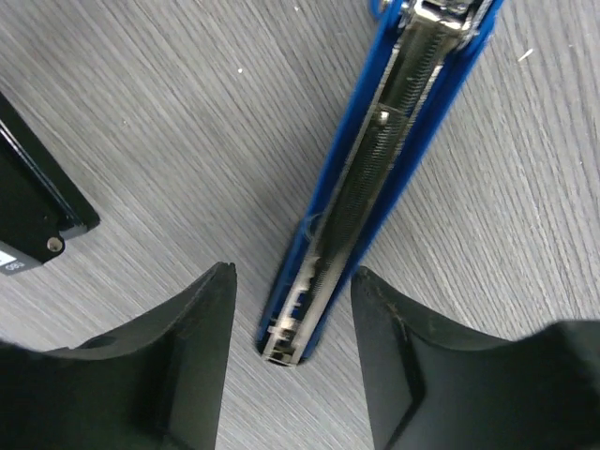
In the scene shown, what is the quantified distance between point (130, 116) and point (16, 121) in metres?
0.048

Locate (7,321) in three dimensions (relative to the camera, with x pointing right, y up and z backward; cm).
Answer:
(-18.4, -5.9, -22.9)

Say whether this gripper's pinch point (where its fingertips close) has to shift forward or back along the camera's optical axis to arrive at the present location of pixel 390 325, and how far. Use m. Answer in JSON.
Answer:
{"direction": "back", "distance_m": 0.065}

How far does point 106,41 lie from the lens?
0.397 ft

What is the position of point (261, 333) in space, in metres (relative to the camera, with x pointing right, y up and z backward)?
(-0.020, -0.054, -0.187)

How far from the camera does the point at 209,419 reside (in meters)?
0.099

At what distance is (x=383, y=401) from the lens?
0.302 ft

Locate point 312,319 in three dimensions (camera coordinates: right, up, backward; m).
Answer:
(0.005, -0.041, -0.165)

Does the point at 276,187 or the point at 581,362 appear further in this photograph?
the point at 276,187

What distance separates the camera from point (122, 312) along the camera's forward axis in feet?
0.671

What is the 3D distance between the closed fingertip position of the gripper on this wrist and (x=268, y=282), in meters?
0.027

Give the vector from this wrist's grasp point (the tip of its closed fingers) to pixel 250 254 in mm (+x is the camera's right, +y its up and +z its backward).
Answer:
(-19, 6, -15)

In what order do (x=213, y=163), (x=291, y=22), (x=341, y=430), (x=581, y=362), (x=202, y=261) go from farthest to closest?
(x=341, y=430) → (x=202, y=261) → (x=213, y=163) → (x=291, y=22) → (x=581, y=362)

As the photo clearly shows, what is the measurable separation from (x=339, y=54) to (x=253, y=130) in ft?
0.128

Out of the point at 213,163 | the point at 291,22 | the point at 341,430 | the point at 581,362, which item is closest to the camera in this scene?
the point at 581,362

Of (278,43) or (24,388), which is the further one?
(278,43)

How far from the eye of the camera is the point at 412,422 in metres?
0.072

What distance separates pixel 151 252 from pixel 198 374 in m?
0.101

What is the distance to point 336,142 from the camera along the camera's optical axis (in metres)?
0.119

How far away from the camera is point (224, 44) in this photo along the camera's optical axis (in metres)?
0.116

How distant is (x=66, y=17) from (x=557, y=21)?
14.8 cm

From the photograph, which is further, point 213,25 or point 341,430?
point 341,430

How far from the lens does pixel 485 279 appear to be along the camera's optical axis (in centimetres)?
15.1

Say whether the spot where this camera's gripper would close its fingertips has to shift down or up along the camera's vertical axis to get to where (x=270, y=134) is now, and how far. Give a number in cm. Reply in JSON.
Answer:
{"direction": "up", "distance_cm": 5.1}

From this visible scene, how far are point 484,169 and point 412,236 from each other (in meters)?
0.036

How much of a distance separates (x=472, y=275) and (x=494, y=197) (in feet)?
0.121

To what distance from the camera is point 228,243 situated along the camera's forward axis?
0.533 feet
